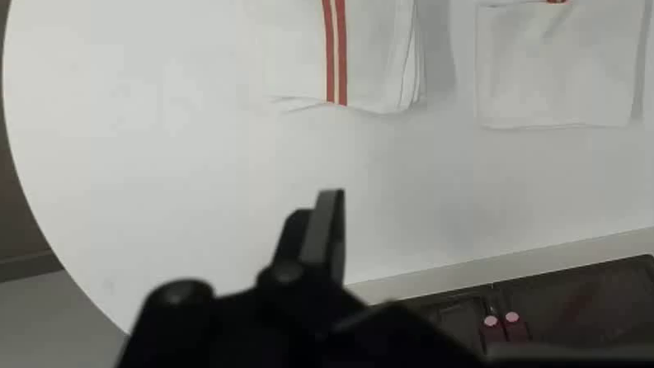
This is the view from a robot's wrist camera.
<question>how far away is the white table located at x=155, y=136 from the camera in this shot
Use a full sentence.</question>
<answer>The camera is separated from the white table located at x=155, y=136 by 733 millimeters.</answer>
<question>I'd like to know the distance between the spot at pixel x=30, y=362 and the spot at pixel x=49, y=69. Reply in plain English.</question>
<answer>Straight-line distance, the spot at pixel x=30, y=362 to the spot at pixel x=49, y=69: 973 millimeters.</answer>
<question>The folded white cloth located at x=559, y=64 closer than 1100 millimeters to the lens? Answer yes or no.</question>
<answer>yes</answer>
